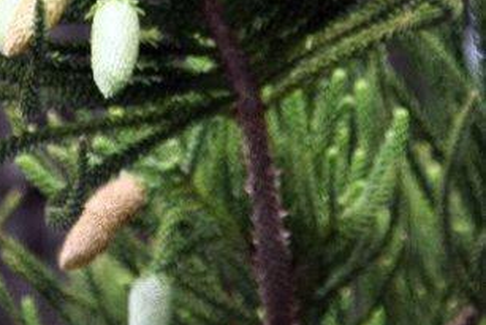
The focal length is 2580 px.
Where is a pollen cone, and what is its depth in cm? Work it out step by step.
Location: (102, 221)
Endpoints: (62, 268), (136, 179)
Apparent size = sqrt((136 - 62)**2 + (268 - 179)**2) = 116 px
Real size ~ 4.7 cm
Distance from the camera = focal length * real size / apparent size = 2580 * 4.7 / 116 = 104.5 cm
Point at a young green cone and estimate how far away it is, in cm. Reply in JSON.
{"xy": [114, 43], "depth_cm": 91.1}
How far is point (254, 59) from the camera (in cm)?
104.7
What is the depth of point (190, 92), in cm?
103.1
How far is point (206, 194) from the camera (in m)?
1.118
